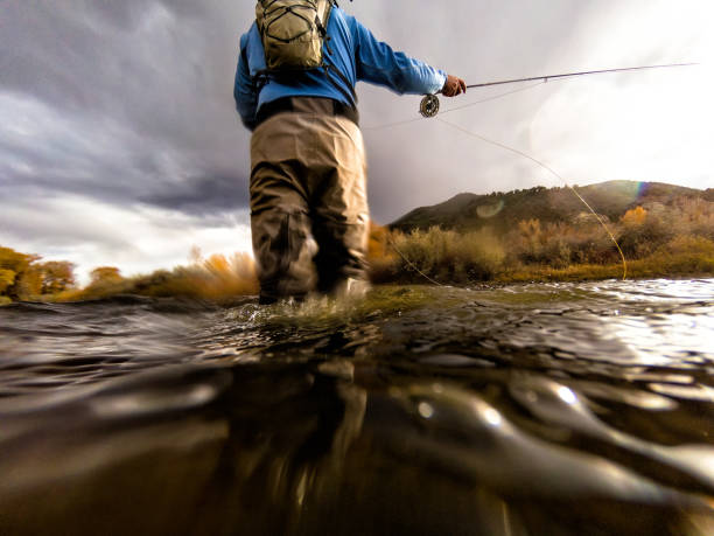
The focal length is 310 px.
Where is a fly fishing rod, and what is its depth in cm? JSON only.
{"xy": [433, 98], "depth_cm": 152.7}
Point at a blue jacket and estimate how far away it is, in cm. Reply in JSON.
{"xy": [343, 58], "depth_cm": 108.1}
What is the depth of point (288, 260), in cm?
98.1
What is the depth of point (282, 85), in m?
1.018
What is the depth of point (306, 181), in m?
1.037
